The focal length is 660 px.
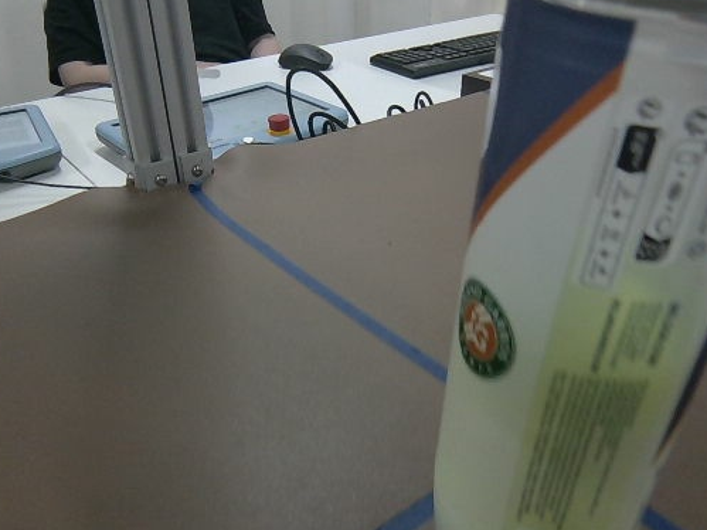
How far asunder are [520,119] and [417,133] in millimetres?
520

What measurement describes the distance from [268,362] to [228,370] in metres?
0.022

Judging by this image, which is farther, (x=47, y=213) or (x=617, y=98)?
(x=47, y=213)

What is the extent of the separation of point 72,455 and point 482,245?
230 mm

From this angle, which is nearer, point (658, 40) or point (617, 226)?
point (658, 40)

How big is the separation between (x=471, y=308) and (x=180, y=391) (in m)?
0.205

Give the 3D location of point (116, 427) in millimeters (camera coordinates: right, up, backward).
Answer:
(-116, -79, -322)

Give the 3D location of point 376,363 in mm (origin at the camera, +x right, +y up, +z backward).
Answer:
(12, -54, -359)

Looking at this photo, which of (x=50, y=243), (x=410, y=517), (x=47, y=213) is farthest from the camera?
(x=47, y=213)

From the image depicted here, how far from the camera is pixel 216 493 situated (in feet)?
0.939

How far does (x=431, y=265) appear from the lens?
444 millimetres

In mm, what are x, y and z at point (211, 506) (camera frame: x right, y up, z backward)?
(-60, -103, -280)

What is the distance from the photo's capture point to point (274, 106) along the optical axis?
98.5 cm

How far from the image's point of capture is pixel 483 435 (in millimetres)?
201

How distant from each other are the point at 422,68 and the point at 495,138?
1.109 m

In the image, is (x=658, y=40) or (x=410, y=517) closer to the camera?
(x=658, y=40)

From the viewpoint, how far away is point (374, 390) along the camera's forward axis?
34.0 centimetres

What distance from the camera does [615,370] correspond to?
0.166 meters

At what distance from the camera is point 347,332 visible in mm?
383

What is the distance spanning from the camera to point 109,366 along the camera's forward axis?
36.2 cm

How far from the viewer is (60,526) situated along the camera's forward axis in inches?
10.76

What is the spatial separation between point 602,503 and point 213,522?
15.8 cm

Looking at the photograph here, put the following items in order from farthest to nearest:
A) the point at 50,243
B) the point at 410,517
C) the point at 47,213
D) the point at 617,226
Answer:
the point at 47,213 > the point at 50,243 > the point at 410,517 > the point at 617,226
